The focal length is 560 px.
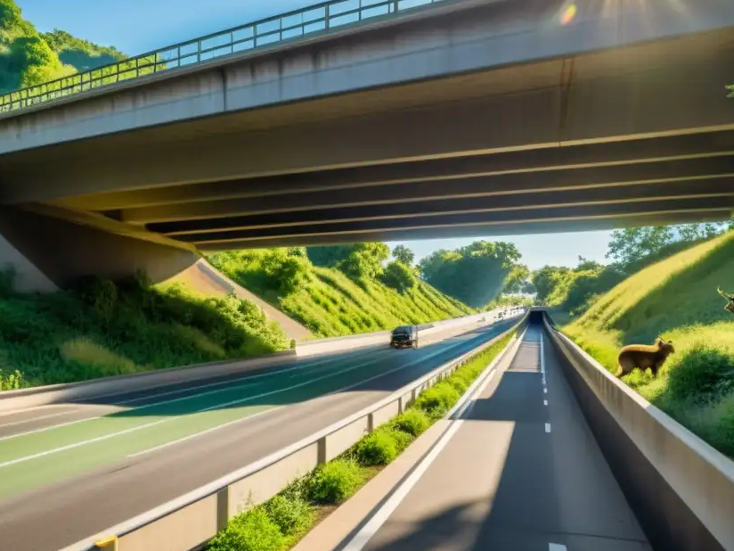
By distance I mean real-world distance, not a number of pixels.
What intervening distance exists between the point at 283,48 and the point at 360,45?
2.70m

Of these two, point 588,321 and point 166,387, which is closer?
point 166,387

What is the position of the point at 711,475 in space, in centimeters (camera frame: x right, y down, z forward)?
(280, 163, 455)

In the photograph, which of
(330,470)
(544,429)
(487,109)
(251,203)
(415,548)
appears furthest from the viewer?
(251,203)

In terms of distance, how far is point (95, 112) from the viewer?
21002 millimetres

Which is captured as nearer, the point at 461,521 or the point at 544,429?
the point at 461,521

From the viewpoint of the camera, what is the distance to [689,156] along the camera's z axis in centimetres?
1746

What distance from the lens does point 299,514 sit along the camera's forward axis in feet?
22.0

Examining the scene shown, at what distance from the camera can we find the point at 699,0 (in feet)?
41.2

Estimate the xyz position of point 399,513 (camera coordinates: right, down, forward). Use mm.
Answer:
(423, 3111, 7237)

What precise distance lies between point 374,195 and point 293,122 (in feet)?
19.4

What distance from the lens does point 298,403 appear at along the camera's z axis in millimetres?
17990

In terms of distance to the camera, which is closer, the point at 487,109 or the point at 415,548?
the point at 415,548

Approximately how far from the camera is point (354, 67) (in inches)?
643

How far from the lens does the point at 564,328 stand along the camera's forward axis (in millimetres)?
57052

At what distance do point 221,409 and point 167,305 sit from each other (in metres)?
16.7

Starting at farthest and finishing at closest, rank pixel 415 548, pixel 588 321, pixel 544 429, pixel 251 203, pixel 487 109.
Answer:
1. pixel 588 321
2. pixel 251 203
3. pixel 487 109
4. pixel 544 429
5. pixel 415 548

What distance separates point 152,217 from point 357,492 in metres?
24.6

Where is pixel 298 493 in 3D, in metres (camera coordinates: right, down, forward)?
(-0.92, 2.93, 7.42)

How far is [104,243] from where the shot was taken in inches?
1184

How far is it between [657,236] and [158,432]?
71700 millimetres

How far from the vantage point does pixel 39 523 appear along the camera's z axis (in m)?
6.91

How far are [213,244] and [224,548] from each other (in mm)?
34624
